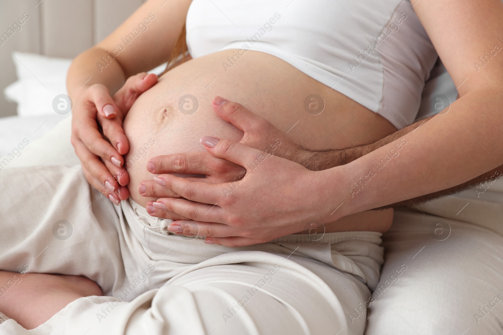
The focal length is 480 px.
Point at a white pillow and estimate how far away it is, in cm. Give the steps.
Location: (41, 82)
Endpoints: (3, 91), (165, 63)
Span in the image = √((165 − 3)² + (91 − 63)²) = 164 px
Actual span ≈ 30.0 cm
Distance = focal length × actual span / span in the image = 480 × 30.0 / 164 = 87.8 cm
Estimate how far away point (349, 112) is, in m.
0.426
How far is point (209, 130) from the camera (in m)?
0.390
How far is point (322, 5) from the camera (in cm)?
43.8
